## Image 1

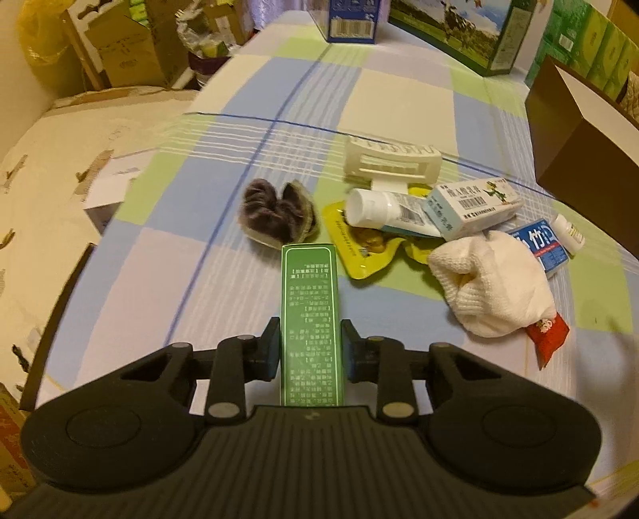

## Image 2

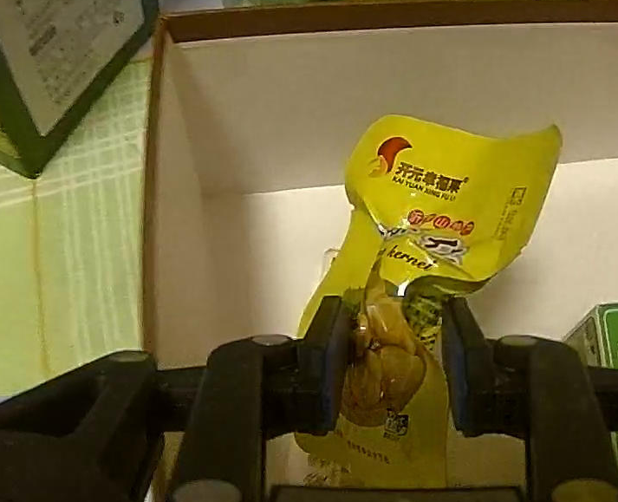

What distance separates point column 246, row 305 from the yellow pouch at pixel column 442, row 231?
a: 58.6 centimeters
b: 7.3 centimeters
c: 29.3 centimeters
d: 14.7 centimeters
d
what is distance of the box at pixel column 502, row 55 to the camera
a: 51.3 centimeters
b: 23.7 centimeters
b
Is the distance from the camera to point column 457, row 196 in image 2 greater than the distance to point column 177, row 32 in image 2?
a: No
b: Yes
a
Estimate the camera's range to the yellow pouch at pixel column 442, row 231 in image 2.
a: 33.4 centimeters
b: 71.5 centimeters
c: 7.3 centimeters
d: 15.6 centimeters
d
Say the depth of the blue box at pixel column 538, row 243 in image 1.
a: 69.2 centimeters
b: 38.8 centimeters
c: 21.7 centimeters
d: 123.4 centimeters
c
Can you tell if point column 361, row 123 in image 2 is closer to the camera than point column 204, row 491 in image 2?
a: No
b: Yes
a
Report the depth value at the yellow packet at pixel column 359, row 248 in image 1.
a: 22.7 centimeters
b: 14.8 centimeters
a
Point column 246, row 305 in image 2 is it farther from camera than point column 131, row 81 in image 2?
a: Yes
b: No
b
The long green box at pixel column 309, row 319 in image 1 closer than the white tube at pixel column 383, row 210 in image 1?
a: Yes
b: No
a
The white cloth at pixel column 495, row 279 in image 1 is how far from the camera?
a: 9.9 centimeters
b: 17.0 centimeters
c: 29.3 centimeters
b
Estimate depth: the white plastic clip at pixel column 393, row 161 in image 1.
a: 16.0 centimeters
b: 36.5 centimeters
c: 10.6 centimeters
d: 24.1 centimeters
d
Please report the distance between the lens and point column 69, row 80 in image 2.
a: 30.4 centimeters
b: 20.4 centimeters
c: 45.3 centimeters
a
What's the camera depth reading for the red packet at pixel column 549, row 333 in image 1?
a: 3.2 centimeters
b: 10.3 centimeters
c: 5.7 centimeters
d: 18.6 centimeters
d
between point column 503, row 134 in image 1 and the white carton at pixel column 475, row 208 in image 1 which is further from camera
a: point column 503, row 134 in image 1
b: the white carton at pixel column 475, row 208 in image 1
a
